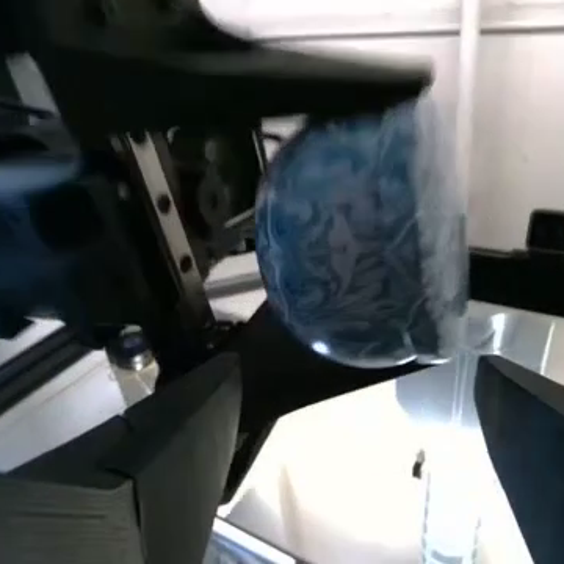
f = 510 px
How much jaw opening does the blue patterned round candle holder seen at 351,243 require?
1.8 in
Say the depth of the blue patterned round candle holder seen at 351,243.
4.0 in
